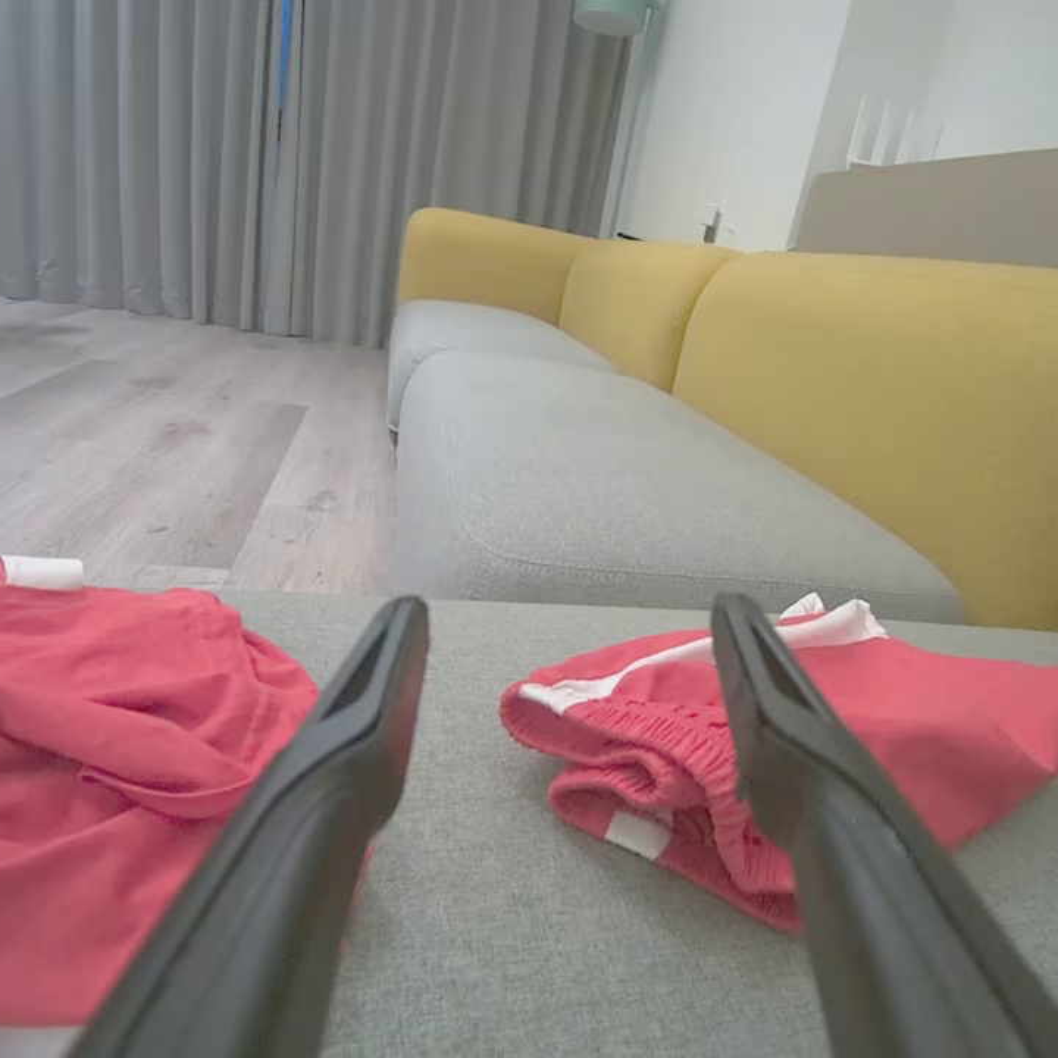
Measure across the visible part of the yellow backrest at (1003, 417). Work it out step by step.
Physical size ≈ 41.7 cm
Opposite edges: (968, 609), (1032, 267)
Apparent size = √((1032 - 968)² + (609 - 267)²) = 348 px
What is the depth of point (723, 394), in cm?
144.5
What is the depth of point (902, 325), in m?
0.970
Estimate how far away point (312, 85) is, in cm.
297.3
